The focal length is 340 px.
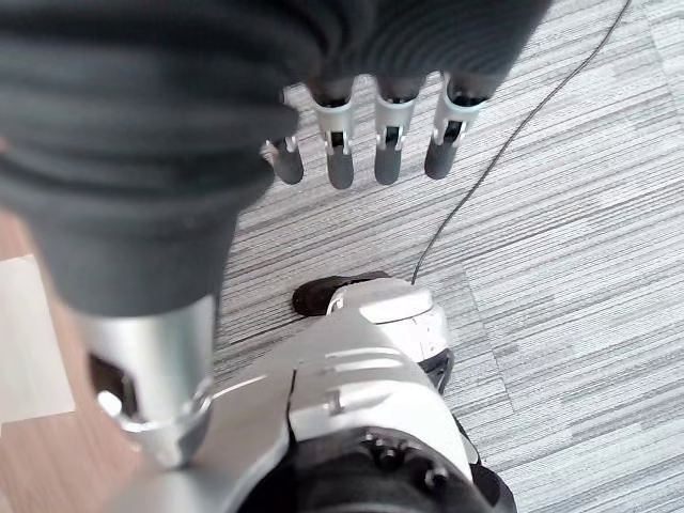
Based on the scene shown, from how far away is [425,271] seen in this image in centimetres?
59.1

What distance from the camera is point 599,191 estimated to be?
0.571 m

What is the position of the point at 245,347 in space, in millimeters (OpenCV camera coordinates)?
(-145, 135, 609)

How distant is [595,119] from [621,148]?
65 mm

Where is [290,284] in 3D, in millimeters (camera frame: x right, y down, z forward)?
(-64, 21, 599)

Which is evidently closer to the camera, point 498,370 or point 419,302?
point 419,302

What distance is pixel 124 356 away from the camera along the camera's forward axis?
63 mm

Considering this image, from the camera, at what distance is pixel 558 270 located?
583mm

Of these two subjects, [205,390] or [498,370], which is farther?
[498,370]

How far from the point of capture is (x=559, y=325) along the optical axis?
0.589 meters

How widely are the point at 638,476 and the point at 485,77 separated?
2.751 ft

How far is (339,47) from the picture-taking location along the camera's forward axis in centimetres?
6.7

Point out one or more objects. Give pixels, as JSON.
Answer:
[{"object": "carpet", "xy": [577, 214]}]

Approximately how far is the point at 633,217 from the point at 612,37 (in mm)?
302

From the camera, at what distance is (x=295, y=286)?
598mm

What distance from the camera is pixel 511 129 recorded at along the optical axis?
1.878ft

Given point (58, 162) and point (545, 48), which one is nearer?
point (58, 162)

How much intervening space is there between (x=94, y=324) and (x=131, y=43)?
0.045 meters
